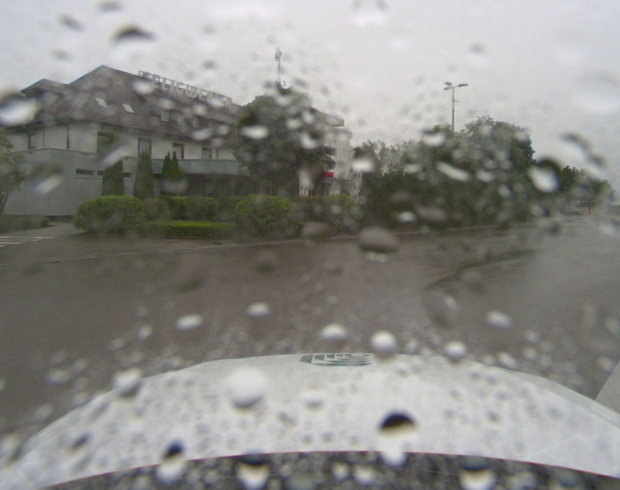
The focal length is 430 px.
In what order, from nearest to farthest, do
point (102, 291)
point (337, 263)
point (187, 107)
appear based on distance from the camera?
point (102, 291) → point (337, 263) → point (187, 107)

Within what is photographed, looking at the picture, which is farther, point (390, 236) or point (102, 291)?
point (390, 236)

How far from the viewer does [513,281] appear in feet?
24.0

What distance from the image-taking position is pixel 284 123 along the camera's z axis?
20.4m

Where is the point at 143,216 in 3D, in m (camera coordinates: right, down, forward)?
(-6.39, -1.15, 16.79)

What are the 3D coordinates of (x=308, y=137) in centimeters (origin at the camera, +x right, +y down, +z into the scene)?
(-5, -546, 2139)

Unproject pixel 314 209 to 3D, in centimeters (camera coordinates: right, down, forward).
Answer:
(22, -166, 2012)

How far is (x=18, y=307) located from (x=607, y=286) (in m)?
8.65

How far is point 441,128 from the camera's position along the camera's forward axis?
92.0 feet

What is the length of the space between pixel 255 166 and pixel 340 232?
6.35 metres

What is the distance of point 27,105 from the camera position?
31.2 meters

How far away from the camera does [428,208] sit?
22.1 meters

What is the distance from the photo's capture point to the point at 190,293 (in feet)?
22.0

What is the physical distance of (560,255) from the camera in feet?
33.2

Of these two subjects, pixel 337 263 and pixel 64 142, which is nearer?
pixel 337 263

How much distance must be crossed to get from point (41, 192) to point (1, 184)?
5561 millimetres

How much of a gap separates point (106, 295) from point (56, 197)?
20.0 meters

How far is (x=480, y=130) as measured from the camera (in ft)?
119

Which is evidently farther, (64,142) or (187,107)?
(187,107)

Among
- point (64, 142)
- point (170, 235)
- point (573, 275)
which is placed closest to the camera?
point (573, 275)

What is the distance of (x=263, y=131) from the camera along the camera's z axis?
21070 mm

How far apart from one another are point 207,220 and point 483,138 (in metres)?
26.5

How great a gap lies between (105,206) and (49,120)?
17.3 meters
